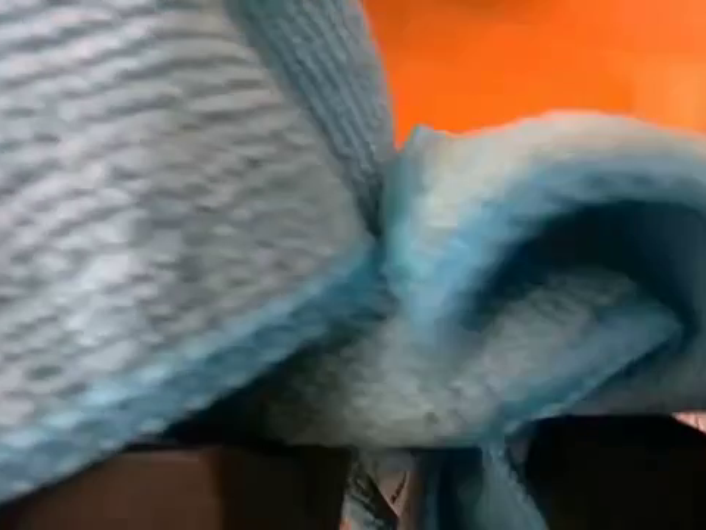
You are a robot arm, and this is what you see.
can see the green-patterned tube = 0.
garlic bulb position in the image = Not in the image.
the turquoise towel located at (549, 295) alignment move from the gripper's centerline = Right: 1.3 cm and up: 2.8 cm.
